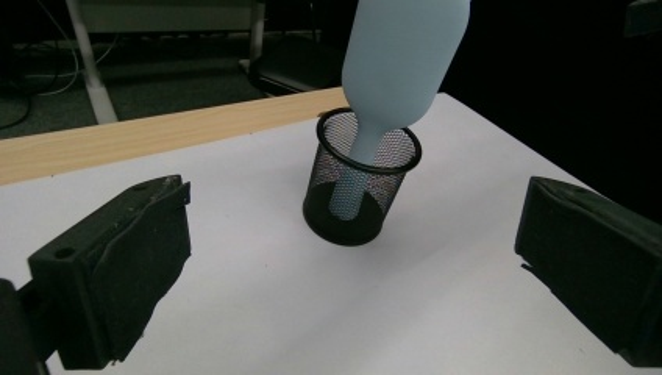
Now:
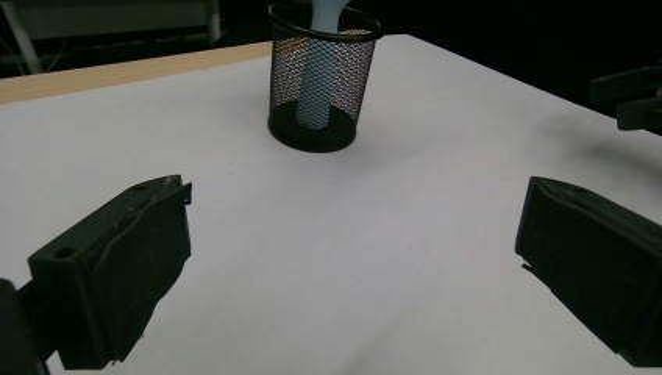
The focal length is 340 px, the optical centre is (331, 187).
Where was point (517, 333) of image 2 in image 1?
out of view
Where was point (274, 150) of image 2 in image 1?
[305, 239]
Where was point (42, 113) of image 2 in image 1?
[111, 181]
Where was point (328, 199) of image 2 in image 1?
[349, 300]
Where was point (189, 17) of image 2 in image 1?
[235, 21]
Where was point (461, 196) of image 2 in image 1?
[470, 305]
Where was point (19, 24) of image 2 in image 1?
[79, 19]
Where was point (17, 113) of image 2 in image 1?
[91, 180]
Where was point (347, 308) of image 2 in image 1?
out of view
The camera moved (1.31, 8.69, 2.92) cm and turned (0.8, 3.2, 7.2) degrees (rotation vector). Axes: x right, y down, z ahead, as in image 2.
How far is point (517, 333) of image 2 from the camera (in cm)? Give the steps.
Match in image 1: out of view, so can't triangulate
Depth ≈ 19.1 cm
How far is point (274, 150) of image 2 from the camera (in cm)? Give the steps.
Match in image 1: (305, 239)
Lens distortion: small
With the camera's turn undone = (305, 239) rotated by (-0.8, -3.2, -7.2) degrees = (293, 248)
Shift in y = 248 - 150 = 98 px
Pixels from centre = 248 - 187 = 61 px
Depth = (focal length * move down - pixels from centre * move ahead) / shift = (340 * 8.69 - 61 * 2.92) / 98 = (2954.6 - 178.12) / 98 = 2776.48 / 98 = 28.3 cm
